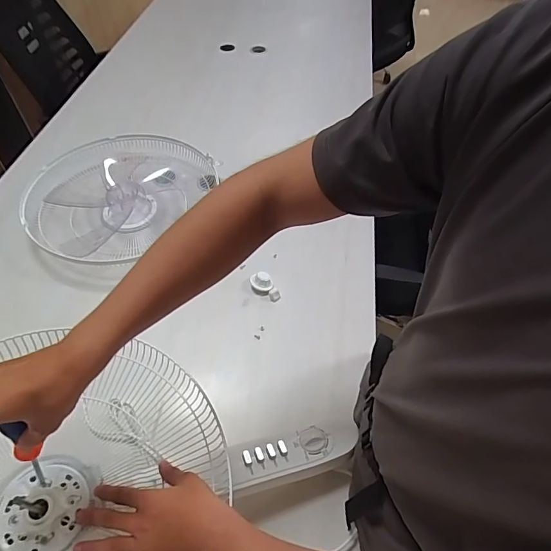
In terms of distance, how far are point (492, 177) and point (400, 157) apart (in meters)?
0.073

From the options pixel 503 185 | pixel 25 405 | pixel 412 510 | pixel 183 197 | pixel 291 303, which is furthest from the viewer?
pixel 183 197

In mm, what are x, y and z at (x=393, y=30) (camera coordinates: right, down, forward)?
(542, -1124, 1853)

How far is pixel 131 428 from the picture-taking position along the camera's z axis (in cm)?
66.6

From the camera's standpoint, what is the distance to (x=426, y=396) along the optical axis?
0.354m

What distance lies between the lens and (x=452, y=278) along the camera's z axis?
1.048ft

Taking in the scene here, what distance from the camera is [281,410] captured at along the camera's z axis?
2.463ft

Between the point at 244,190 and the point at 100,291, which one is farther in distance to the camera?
the point at 100,291

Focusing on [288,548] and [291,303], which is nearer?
[288,548]

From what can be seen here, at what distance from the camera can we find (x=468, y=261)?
0.973 feet

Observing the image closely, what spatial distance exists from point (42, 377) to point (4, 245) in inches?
25.74

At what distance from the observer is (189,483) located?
46.8 cm

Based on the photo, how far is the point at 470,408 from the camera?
0.942 feet

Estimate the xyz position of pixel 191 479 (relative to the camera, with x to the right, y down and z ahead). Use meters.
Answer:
(-0.099, 0.240, 0.475)

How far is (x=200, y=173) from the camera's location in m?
1.123

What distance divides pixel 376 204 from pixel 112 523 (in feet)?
1.485

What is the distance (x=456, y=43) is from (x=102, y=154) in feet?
3.575

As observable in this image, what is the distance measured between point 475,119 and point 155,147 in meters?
1.022

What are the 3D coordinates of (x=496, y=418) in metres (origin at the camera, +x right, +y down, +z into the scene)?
(0.143, 0.093, 0.261)

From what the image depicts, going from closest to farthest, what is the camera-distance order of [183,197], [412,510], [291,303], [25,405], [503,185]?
[503,185] → [25,405] → [412,510] → [291,303] → [183,197]

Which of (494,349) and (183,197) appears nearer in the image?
(494,349)

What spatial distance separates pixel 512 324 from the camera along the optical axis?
0.828ft

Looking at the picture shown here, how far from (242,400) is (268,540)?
0.365 m
